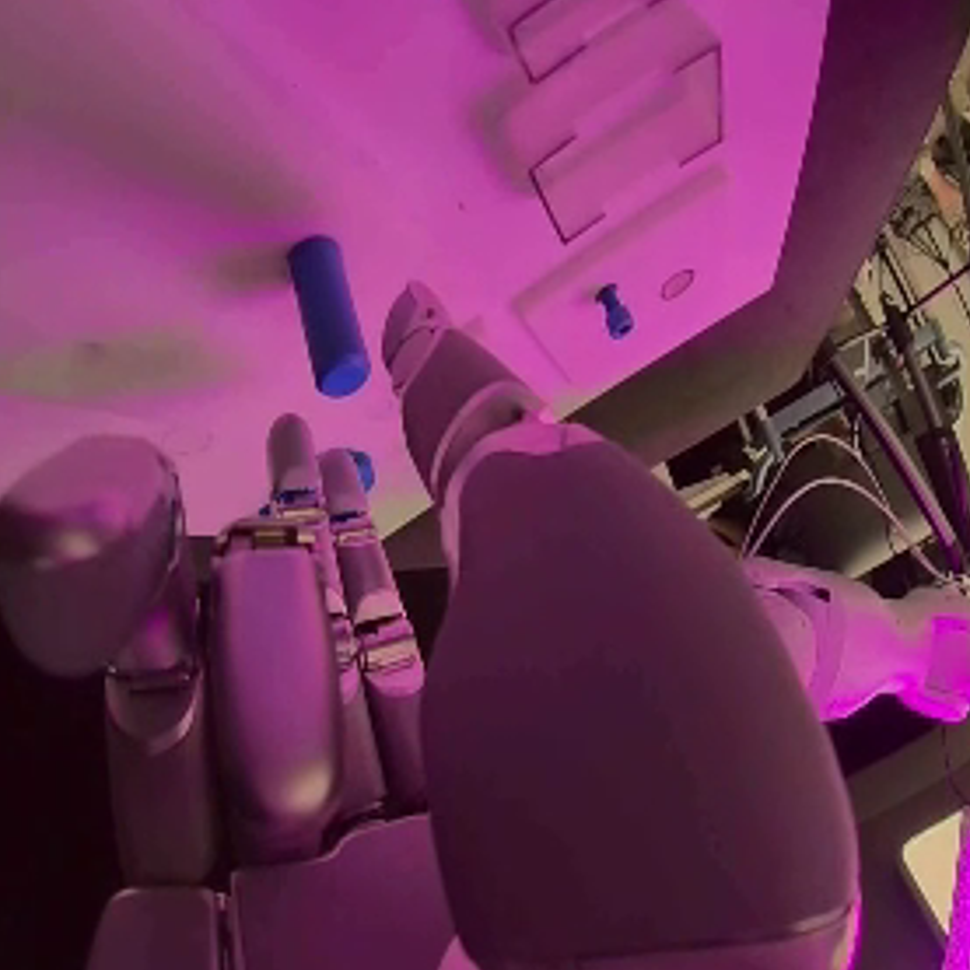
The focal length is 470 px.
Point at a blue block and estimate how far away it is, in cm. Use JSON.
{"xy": [341, 362], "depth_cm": 11.8}
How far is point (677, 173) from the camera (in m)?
0.166
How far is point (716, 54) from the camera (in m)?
0.099
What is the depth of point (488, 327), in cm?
21.7
